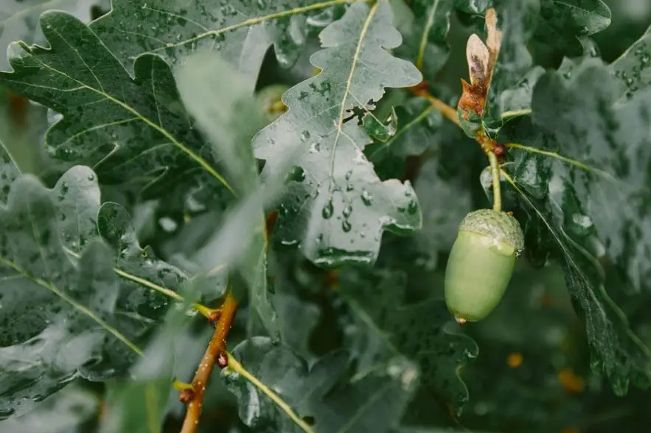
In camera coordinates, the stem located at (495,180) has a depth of 25cm.
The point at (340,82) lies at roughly 26cm from the camera.
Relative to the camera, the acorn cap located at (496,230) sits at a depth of 25cm.
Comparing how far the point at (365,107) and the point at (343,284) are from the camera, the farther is the point at (343,284).
